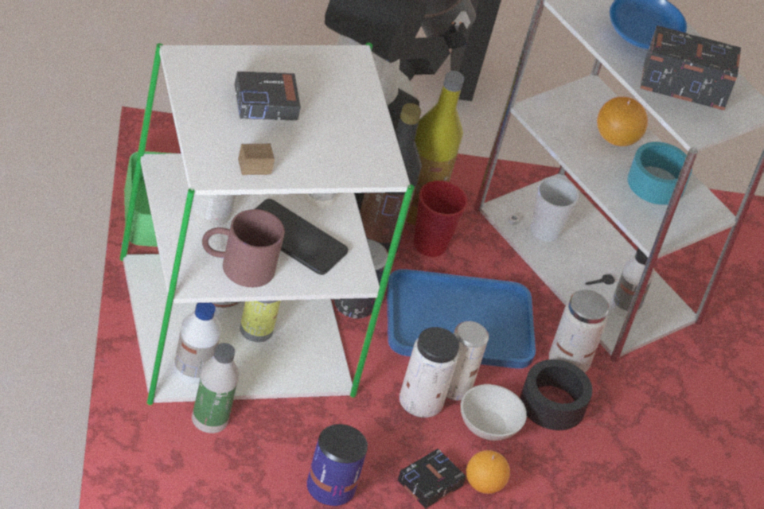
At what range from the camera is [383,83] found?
4.22m

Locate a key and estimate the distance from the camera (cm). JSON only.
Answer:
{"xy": [603, 279], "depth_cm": 440.2}

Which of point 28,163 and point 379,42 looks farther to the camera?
point 28,163

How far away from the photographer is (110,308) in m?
4.17

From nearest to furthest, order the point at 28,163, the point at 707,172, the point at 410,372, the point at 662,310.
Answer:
the point at 410,372
the point at 662,310
the point at 28,163
the point at 707,172

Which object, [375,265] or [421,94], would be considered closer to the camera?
[375,265]

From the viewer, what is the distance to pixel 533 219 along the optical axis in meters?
4.43

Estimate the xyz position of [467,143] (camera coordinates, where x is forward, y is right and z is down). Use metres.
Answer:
(5.702, 0.182, -0.236)

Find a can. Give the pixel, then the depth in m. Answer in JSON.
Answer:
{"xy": [467, 358], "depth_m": 4.099}

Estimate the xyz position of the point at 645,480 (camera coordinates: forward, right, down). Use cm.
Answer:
(413.5, 40.6, 34.9)

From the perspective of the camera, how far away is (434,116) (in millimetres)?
4280

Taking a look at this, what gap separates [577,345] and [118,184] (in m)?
0.79

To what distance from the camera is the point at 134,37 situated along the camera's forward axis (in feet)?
18.81

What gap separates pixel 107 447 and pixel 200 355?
0.20 metres

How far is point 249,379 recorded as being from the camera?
4.11m

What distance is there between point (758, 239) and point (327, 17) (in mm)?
898

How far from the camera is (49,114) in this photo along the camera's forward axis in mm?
5524

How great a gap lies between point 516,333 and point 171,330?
55.8cm

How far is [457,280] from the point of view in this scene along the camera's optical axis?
433.9cm
